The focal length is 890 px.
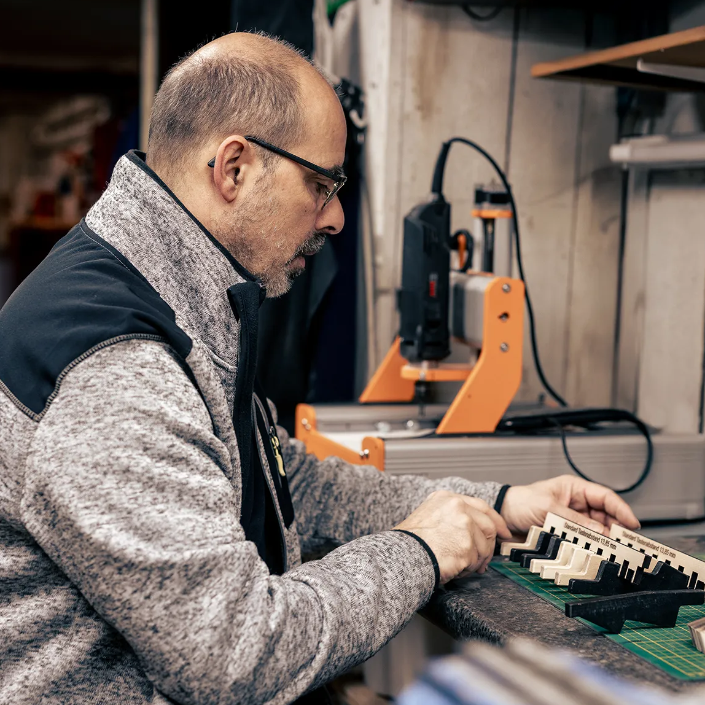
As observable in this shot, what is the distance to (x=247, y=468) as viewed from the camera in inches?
42.9

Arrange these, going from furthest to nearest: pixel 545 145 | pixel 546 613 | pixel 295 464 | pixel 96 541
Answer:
pixel 545 145 > pixel 295 464 > pixel 546 613 > pixel 96 541

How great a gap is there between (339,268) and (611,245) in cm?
64

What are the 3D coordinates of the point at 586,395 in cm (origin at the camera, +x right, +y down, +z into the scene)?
(55, 10, 211)

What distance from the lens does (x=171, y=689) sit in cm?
85

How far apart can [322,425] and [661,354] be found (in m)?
0.74

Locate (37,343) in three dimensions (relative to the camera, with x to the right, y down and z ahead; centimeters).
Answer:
(-32, -1, 91)

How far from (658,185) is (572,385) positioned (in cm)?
50

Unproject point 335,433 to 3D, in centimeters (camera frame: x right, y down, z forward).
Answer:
(-3, 15, 168)

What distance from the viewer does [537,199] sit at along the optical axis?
80.7 inches

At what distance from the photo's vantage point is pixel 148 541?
81 cm

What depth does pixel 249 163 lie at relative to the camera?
110 cm

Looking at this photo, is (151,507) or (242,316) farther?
(242,316)

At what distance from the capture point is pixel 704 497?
1.61 m

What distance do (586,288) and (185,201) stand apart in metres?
1.25

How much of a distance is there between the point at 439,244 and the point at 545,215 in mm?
483

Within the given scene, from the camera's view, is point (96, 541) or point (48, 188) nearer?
point (96, 541)

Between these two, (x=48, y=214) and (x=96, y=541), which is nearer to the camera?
(x=96, y=541)

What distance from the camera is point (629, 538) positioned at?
117cm

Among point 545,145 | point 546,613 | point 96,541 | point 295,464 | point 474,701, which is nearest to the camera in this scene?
point 474,701

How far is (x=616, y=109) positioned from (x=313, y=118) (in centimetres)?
116

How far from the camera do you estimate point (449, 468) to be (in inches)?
58.6

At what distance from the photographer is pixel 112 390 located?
0.86 m
